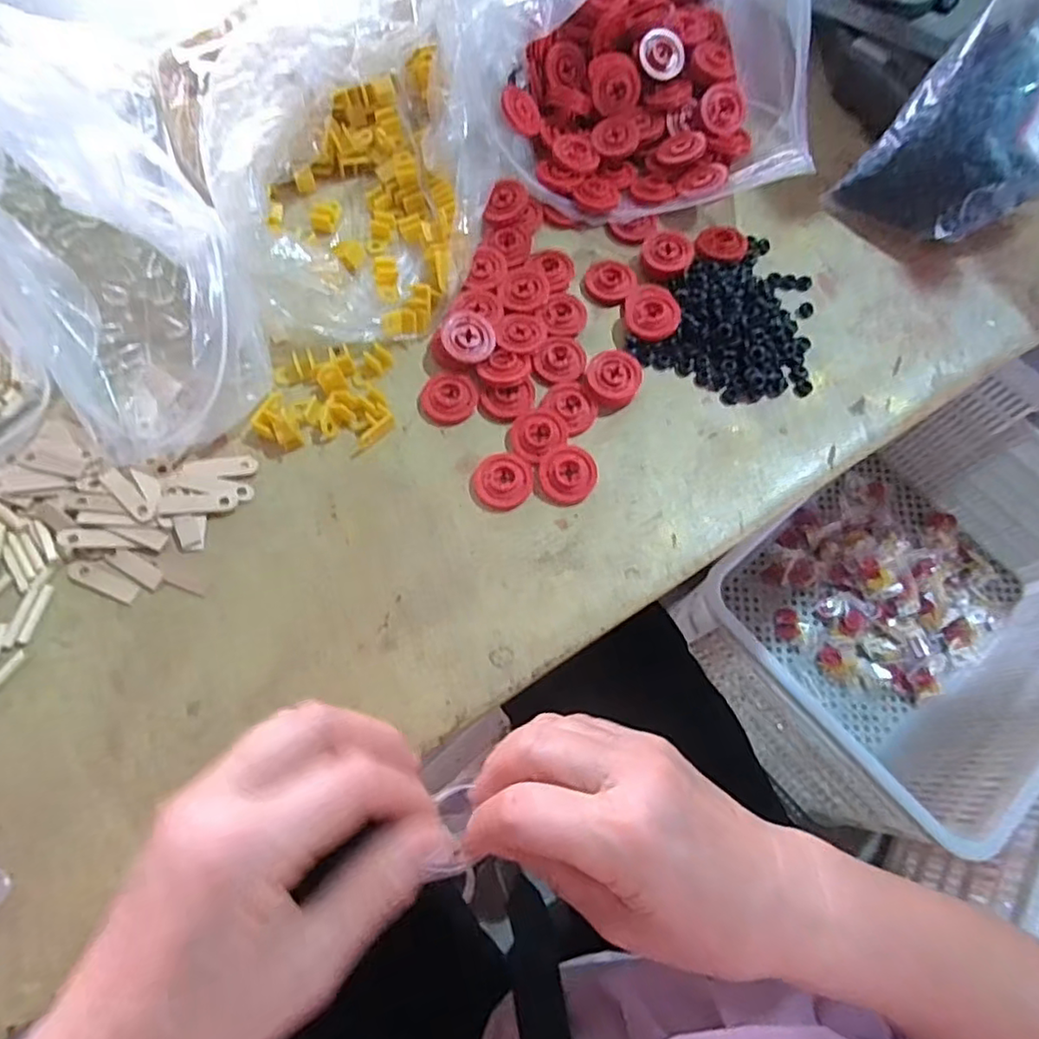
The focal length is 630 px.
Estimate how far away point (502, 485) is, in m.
0.35
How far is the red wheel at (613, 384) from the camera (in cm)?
37.6
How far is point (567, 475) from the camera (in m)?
0.35
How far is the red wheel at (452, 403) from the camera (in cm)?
37.2
